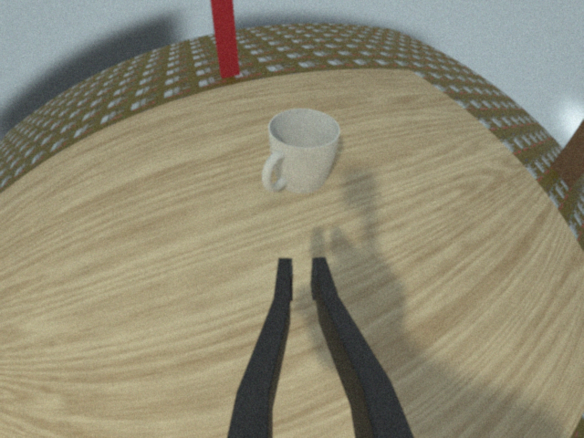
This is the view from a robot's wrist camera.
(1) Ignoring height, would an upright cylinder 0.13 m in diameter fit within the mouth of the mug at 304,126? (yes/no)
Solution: No.
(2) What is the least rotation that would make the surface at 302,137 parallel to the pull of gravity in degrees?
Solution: 5
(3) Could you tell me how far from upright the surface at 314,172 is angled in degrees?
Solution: 4
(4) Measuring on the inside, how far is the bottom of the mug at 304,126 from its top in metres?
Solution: 0.07
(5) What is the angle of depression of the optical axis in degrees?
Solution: 56
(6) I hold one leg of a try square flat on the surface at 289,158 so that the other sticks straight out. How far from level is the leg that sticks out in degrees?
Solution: 2
